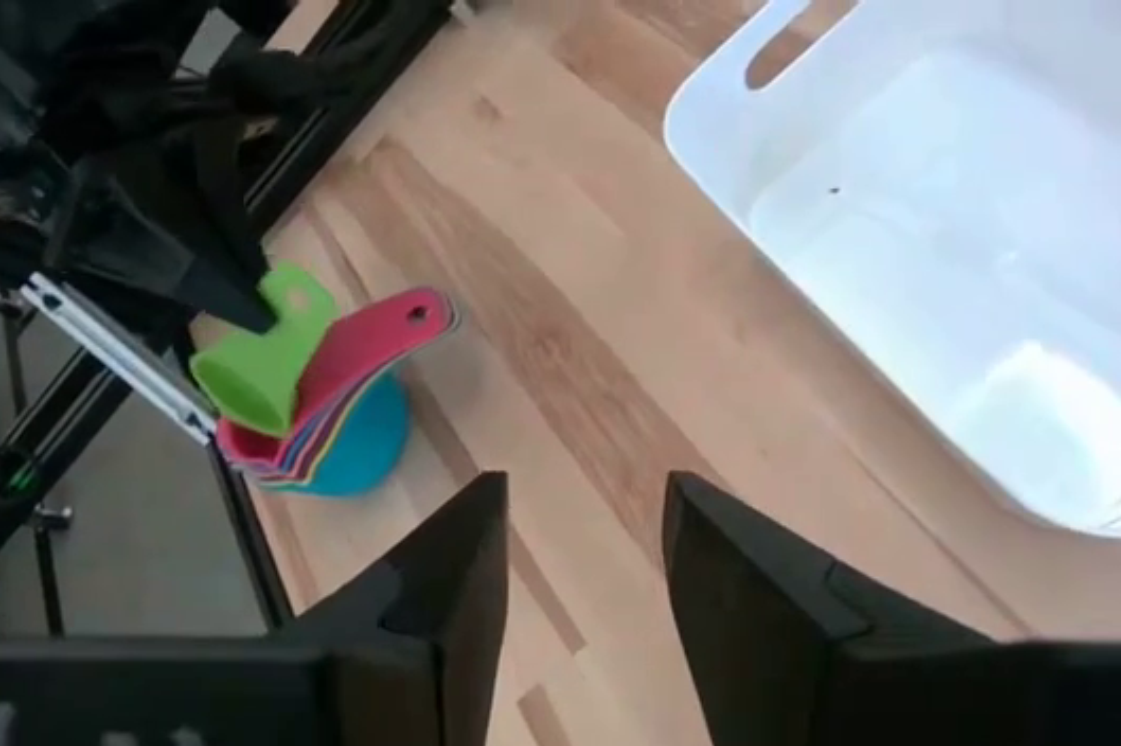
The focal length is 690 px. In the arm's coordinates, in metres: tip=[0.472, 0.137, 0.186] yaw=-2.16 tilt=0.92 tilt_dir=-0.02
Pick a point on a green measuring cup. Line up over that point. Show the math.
Green measuring cup: pixel (248, 367)
Where the gripper would land: (843, 589)
Gap right in the image: about -0.184 m
Gap up in the image: about 0.085 m
Image right, in the arm's axes = (cos(yaw), sin(yaw)) = (cos(-2.16), sin(-2.16)) = (-0.556, -0.831)
Image up, in the arm's axes = (-sin(yaw), cos(yaw)) = (0.831, -0.556)
Move = gap right * image right + gap up * image up = -0.184 * (-0.556, -0.831) + 0.085 * (0.831, -0.556) = (0.173, 0.106) m
New position = tip + move = (0.472, 0.137) + (0.173, 0.106) = (0.645, 0.243) m
Distance to move = sqrt(0.173^2 + 0.106^2) = 0.203 m
Lined up before the move (within 0.02 m)? 0.203 >= 0.02, so no
